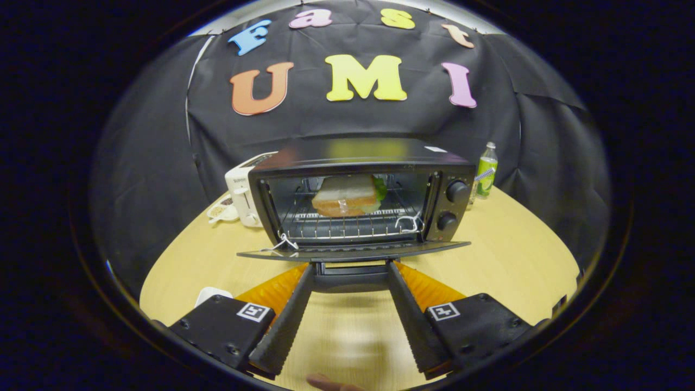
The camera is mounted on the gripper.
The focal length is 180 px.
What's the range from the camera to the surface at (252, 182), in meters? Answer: 0.203
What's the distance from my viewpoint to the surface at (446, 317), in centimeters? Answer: 5.7
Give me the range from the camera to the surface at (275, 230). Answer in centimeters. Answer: 25.0
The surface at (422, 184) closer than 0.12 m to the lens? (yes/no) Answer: no
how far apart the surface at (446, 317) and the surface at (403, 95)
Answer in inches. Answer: 32.6
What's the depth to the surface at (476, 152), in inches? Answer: 27.9
